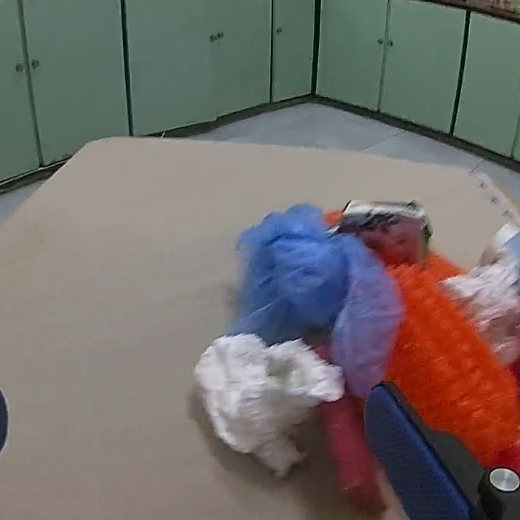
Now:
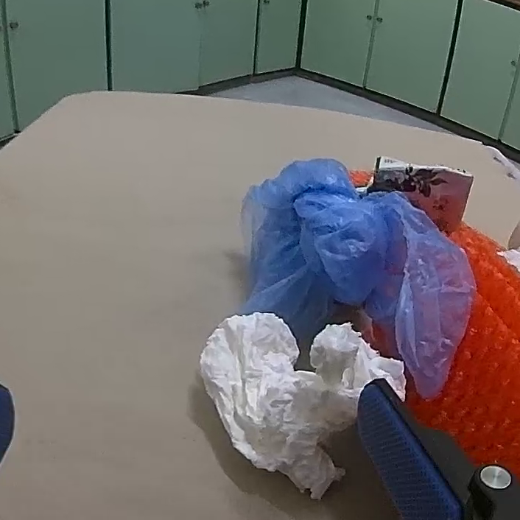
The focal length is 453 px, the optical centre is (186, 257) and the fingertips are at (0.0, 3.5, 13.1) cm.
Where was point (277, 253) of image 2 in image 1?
[258, 287]
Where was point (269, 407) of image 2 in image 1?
[241, 404]
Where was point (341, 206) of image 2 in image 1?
[304, 249]
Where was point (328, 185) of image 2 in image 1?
[295, 233]
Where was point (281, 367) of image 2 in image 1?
[257, 374]
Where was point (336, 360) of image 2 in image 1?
[282, 366]
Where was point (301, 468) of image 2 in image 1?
[267, 450]
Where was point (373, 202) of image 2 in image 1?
[333, 244]
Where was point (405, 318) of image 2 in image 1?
[342, 336]
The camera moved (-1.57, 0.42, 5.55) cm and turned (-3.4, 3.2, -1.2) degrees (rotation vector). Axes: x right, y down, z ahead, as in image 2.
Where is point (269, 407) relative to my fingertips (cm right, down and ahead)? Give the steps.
Same point in image 1: (241, 404)
Lens distortion: small
Without the rotation = (241, 404) rotated by (3.4, -3.2, 1.2) degrees = (212, 375)
Disparity in x = 212 - 269 = -57 px
Pixels from centre = 212 - 186 = 26 px
Depth = (focal length * move right - pixels from centre * move ahead) / disparity = (453 * (-1.57) - 26 * 5.55) / (-57) = (-711.21 - 144.3) / (-57) = -855.51 / (-57) = 15.0 cm
Right of the camera ≈ 2.9 cm
Down from the camera ≈ 5.2 cm
From the fingertips = (right, down, depth) - fingertips = (2.9, 5.2, 15.0) - (0.0, 3.5, 13.1) = (2.9, 1.7, 1.9) cm
Between the fingers? no
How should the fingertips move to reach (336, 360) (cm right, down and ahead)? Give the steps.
Same point in image 1: (282, 366)
Lens distortion: significant, but it mostly cancels in the depth
Without the rotation = (282, 366) rotated by (3.4, -3.2, 1.2) degrees = (253, 339)
Disparity in x = 253 - 336 = -83 px
Pixels from centre = 253 - 186 = 67 px
Depth = (focal length * move right - pixels from centre * move ahead) / disparity = (453 * (-1.57) - 67 * 5.55) / (-83) = (-711.21 - 371.85) / (-83) = -1083.06 / (-83) = 13.0 cm
Right of the camera ≈ 4.6 cm
Down from the camera ≈ 3.1 cm
From the fingertips = (right, down, depth) - fingertips = (4.6, 3.1, 13.0) - (0.0, 3.5, 13.1) = (4.6, -0.4, -0.1) cm
Between the fingers? maybe
